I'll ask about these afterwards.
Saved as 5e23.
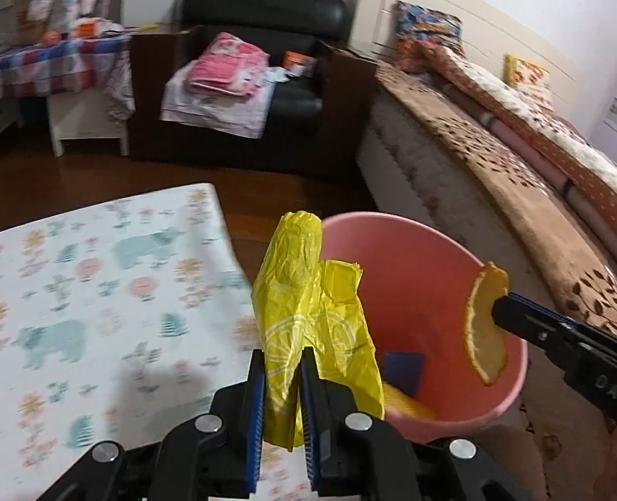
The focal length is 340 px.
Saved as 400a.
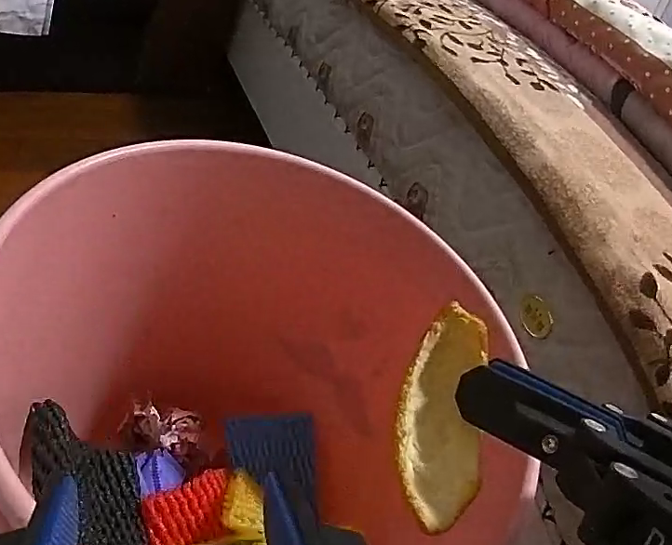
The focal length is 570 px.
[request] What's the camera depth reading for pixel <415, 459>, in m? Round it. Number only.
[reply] 0.2
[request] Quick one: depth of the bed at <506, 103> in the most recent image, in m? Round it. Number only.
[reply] 0.6
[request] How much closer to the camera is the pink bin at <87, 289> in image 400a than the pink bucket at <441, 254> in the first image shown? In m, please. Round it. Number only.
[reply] 0.1
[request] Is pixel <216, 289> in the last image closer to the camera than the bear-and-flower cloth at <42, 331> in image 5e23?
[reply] no
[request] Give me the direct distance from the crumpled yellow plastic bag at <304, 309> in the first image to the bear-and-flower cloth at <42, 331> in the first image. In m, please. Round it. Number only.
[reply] 0.2
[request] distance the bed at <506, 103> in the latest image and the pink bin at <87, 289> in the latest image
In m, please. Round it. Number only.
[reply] 0.5
